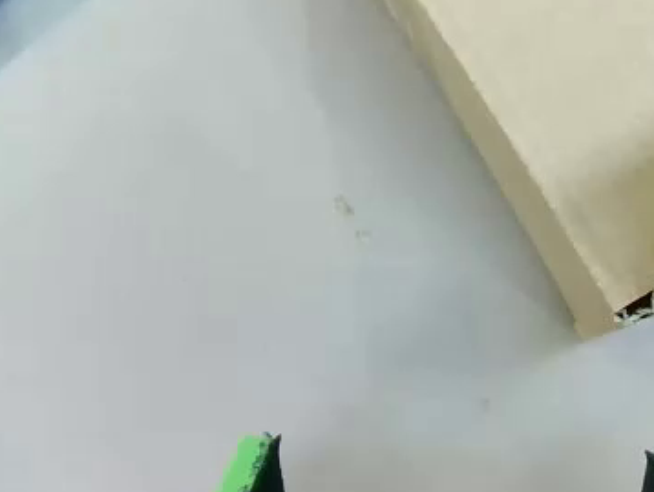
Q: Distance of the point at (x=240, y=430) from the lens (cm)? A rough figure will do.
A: 25 cm
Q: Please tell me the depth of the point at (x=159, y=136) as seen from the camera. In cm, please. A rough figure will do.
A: 29 cm
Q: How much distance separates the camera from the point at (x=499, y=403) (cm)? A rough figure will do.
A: 22 cm
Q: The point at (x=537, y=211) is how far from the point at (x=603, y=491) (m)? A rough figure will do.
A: 0.10 m
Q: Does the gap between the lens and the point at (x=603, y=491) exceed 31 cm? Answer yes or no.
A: no
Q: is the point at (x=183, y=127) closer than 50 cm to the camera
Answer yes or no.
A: yes
